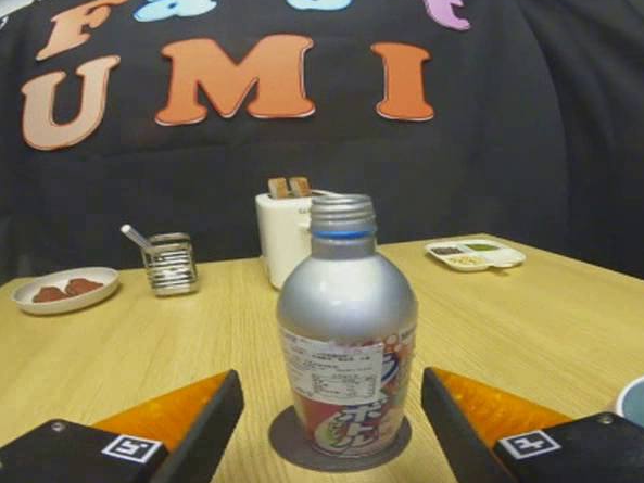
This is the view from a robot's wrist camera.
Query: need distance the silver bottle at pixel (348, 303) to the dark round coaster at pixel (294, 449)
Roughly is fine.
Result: ~5 inches
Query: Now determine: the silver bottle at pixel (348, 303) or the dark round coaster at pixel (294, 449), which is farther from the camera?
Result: The dark round coaster
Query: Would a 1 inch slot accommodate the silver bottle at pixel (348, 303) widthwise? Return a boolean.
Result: False
